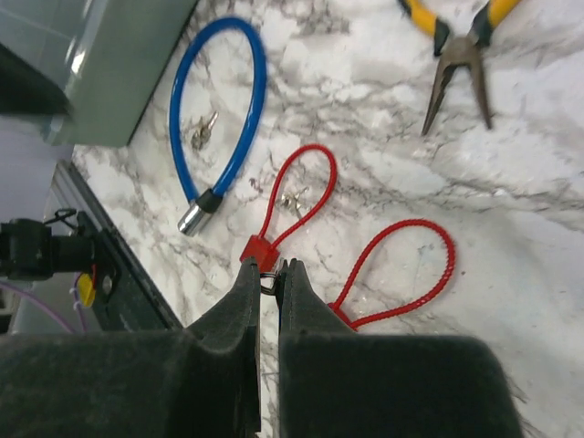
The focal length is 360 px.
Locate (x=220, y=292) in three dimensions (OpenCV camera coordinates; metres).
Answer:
(-0.085, 0.080, 0.406)

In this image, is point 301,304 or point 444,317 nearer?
point 301,304

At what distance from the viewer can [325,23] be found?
0.334 meters

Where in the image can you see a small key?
(267, 283)

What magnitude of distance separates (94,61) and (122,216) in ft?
0.774

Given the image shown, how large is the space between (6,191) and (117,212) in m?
0.359

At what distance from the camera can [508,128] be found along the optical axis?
0.233 m

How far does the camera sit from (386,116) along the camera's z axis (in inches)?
11.36

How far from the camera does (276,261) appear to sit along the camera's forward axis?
13.95 inches

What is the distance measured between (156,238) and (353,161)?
323 millimetres

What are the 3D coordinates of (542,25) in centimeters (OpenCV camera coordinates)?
(15.7, -12.4, 22.4)

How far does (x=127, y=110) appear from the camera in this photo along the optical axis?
52.0 centimetres

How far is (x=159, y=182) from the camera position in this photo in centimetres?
50.6

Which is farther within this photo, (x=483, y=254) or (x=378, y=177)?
(x=378, y=177)

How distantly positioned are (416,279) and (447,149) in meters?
0.098

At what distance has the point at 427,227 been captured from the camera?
0.863ft

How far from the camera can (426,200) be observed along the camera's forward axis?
0.265m
